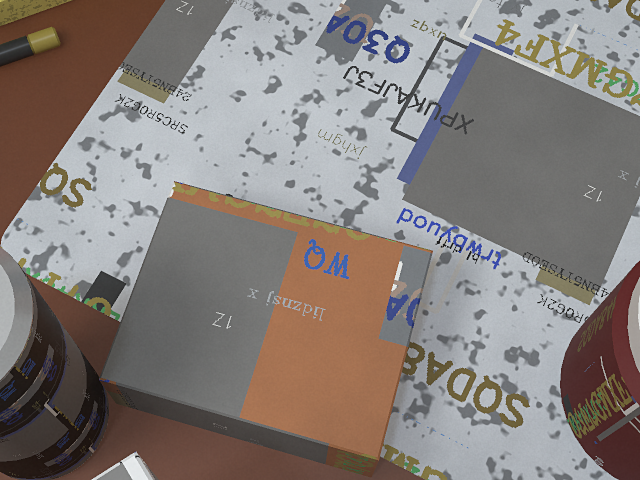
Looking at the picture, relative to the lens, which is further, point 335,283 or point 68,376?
point 335,283

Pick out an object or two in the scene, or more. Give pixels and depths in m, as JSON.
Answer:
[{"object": "box", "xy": [268, 328], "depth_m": 0.377}]

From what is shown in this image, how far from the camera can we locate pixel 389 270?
1.269 feet

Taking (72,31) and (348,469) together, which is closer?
(348,469)

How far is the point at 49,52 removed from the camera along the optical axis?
46.8 cm

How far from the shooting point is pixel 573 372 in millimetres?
387

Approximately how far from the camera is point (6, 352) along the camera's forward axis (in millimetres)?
277

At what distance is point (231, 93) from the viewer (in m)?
0.462

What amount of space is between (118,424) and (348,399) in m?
0.100

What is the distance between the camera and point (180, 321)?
1.237 ft

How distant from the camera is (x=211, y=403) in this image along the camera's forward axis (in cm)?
36.5

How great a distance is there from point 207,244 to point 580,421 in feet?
0.525

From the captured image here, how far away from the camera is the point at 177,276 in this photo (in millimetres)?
384

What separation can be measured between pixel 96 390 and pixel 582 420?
0.186 m

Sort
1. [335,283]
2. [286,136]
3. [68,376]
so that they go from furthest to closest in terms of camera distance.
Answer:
[286,136] → [335,283] → [68,376]

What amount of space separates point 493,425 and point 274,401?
9.7cm

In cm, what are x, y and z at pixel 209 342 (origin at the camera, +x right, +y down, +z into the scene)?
(-4.1, 3.8, 37.4)

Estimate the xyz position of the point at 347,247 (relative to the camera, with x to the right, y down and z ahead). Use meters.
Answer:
(0.011, 0.003, 0.390)
